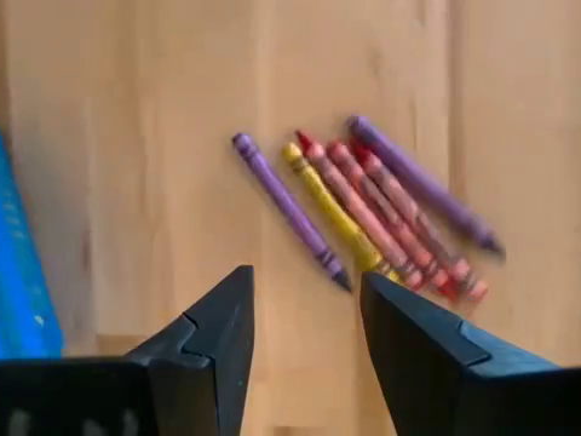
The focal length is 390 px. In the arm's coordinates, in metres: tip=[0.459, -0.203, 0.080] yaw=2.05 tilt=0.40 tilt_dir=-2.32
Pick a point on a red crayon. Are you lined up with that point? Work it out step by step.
Red crayon: at (339, 153)
Going straight down, the gripper lands at: (326, 261)
Gap right in the image ≈ 0.007 m
Gap up in the image ≈ 0.050 m
Image right, in the arm's axes = (cos(yaw), sin(yaw)) = (cos(2.05), sin(2.05)) = (-0.461, 0.887)
Image up, in the arm's axes = (-sin(yaw), cos(yaw)) = (-0.887, -0.461)
Move = gap right · image right + gap up · image up = 0.007 · (-0.461, 0.887) + 0.050 · (-0.887, -0.461) = (-0.048, -0.017) m
Target = tip + move = (0.459, -0.203) + (-0.048, -0.017) = (0.411, -0.220) m
Length of the move = √((-0.048)² + (-0.017)²) = 0.051 m
Lined up (within 0.02 m)? 0.051 ≥ 0.02, so no
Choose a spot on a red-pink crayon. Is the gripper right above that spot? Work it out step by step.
Red-pink crayon: at (339, 185)
Going straight down, the gripper lands at: (326, 261)
Gap right in the image ≈ 0.007 m
Gap up in the image ≈ 0.035 m
Image right, in the arm's axes = (cos(yaw), sin(yaw)) = (cos(2.05), sin(2.05)) = (-0.461, 0.887)
Image up, in the arm's axes = (-sin(yaw), cos(yaw)) = (-0.887, -0.461)
Move = gap right · image right + gap up · image up = 0.007 · (-0.461, 0.887) + 0.035 · (-0.887, -0.461) = (-0.034, -0.010) m
Target = tip + move = (0.459, -0.203) + (-0.034, -0.010) = (0.425, -0.213) m
Length of the move = √((-0.034)² + (-0.010)²) = 0.035 m
Lined up (within 0.02 m)? 0.035 ≥ 0.02, so no
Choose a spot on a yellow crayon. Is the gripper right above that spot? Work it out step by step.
Yellow crayon: at (372, 262)
Going straight down, the gripper lands at: (326, 261)
Gap right in the image ≈ 0.021 m
Gap up in the image ≈ 0.000 m
Image right, in the arm's axes = (cos(yaw), sin(yaw)) = (cos(2.05), sin(2.05)) = (-0.461, 0.887)
Image up, in the arm's axes = (-sin(yaw), cos(yaw)) = (-0.887, -0.461)
Move = gap right · image right + gap up · image up = 0.021 · (-0.461, 0.887) + 0.000 · (-0.887, -0.461) = (-0.010, 0.019) m
Target = tip + move = (0.459, -0.203) + (-0.010, 0.019) = (0.449, -0.184) m
Length of the move = √((-0.010)² + 0.019²) = 0.021 m
Lined up (within 0.02 m)? 0.021 ≥ 0.02, so no
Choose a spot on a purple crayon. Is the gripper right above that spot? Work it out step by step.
Purple crayon: at (245, 145)
Going straight down, the gripper lands at: (326, 261)
Gap right in the image ≈ -0.038 m
Gap up in the image ≈ 0.055 m
Image right, in the arm's axes = (cos(yaw), sin(yaw)) = (cos(2.05), sin(2.05)) = (-0.461, 0.887)
Image up, in the arm's axes = (-sin(yaw), cos(yaw)) = (-0.887, -0.461)
Move = gap right · image right + gap up · image up = -0.038 · (-0.461, 0.887) + 0.055 · (-0.887, -0.461) = (-0.031, -0.059) m
Target = tip + move = (0.459, -0.203) + (-0.031, -0.059) = (0.428, -0.262) m
Length of the move = √((-0.031)² + (-0.059)²) = 0.067 m
Lined up (within 0.02 m)? 0.067 ≥ 0.02, so no
